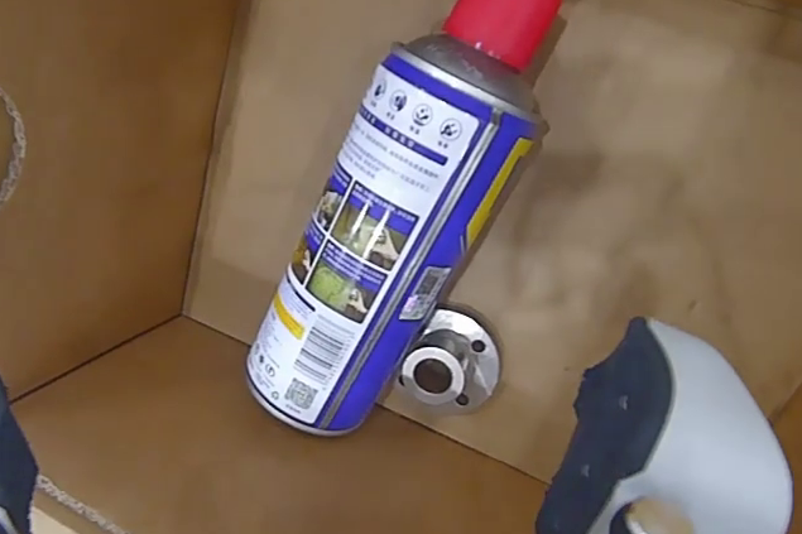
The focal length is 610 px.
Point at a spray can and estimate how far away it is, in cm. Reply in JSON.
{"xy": [443, 130], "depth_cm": 20.1}
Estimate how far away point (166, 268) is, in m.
0.321
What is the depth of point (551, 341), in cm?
27.3
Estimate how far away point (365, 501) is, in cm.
25.9
